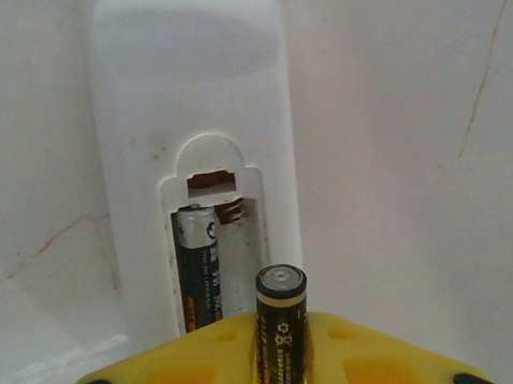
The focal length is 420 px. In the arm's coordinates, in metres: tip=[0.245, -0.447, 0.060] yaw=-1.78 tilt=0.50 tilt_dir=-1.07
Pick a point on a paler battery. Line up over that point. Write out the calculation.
Paler battery: at (196, 240)
Going straight down, the gripper lands at: (282, 333)
Offset right in the picture ≈ -0.014 m
Offset up in the picture ≈ 0.018 m
Picture right, in the arm's axes = (cos(yaw), sin(yaw)) = (cos(-1.78), sin(-1.78)) = (-0.208, -0.978)
Picture up, in the arm's axes = (-sin(yaw), cos(yaw)) = (0.978, -0.208)
Move = offset right * picture right + offset up * picture up = -0.014 * (-0.208, -0.978) + 0.018 * (0.978, -0.208) = (0.021, 0.010) m
Goal = tip + move = (0.245, -0.447) + (0.021, 0.010) = (0.266, -0.437) m
Distance to move = sqrt(0.021^2 + 0.010^2) = 0.023 m
Already lined up (within 0.02 m)? 0.023 >= 0.02, so no
